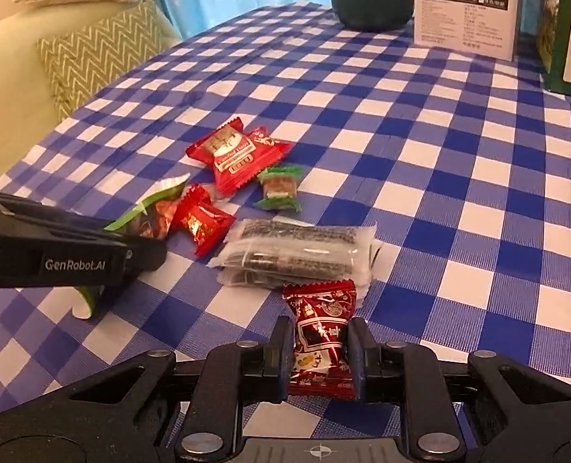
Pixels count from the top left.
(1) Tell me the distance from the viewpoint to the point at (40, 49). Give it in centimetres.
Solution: 100.6 centimetres.
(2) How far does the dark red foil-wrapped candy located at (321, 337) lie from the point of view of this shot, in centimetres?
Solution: 13.6 centimetres.
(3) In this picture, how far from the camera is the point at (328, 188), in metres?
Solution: 0.275 metres.
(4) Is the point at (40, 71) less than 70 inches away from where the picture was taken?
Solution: Yes.
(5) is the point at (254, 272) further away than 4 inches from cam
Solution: Yes.
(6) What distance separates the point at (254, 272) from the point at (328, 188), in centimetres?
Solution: 9.4 centimetres.
